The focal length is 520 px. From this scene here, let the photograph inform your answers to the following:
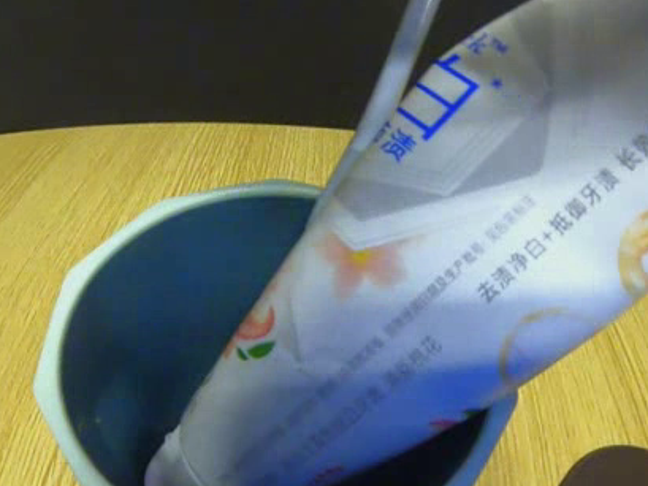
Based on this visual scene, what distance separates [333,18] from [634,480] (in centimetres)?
35.9

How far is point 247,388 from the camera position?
8.9 cm

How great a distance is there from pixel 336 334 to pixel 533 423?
15.7 centimetres

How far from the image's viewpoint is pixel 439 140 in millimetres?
75

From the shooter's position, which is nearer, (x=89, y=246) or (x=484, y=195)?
(x=484, y=195)

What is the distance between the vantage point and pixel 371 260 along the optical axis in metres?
0.078

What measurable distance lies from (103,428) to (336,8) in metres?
0.338

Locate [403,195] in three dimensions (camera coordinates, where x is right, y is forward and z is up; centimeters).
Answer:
(1.2, 7.7, 0.9)

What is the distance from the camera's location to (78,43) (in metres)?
0.341

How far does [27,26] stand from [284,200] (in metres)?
0.349

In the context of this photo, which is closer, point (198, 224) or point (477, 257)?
point (477, 257)

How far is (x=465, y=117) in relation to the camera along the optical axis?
0.073 m

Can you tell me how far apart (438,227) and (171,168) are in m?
0.308

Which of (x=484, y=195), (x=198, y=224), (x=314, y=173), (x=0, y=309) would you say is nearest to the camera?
(x=484, y=195)

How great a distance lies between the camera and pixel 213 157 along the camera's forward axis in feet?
1.201

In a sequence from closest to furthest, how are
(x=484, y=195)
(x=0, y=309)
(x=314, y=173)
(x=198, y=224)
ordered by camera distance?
(x=484, y=195)
(x=198, y=224)
(x=0, y=309)
(x=314, y=173)

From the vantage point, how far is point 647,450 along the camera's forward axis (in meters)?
0.181

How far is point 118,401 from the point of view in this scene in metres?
0.116

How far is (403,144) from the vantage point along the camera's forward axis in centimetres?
7.8

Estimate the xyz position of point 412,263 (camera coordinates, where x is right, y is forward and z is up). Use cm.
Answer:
(1.3, 7.5, -0.3)

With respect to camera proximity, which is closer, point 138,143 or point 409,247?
point 409,247

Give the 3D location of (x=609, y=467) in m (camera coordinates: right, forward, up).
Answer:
(0.127, 0.172, -0.097)

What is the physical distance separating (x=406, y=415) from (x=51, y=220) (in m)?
0.289
